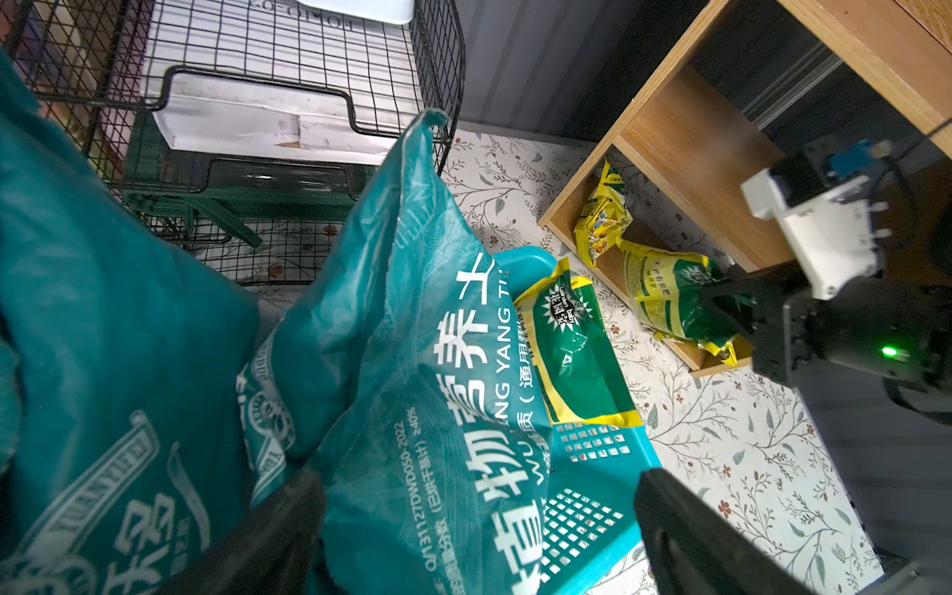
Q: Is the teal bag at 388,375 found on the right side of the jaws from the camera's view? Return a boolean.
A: False
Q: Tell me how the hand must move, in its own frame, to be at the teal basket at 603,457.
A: Right by 130 mm, down by 202 mm, forward by 172 mm.
